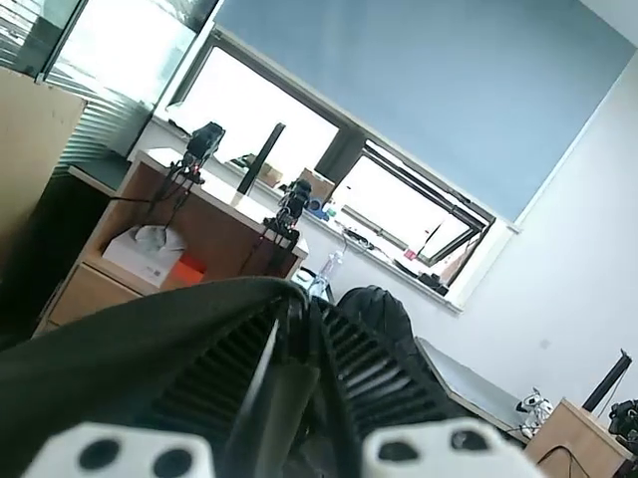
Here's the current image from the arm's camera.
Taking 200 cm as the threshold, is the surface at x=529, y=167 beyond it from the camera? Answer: Yes.
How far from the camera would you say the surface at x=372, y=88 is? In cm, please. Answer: 261 cm.
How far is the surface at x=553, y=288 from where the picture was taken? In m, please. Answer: 2.92 m.
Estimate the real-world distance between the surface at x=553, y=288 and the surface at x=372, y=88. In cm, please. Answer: 172 cm.
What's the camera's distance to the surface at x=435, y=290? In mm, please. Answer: 2983 mm.
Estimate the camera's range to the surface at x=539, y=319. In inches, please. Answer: 116 in.
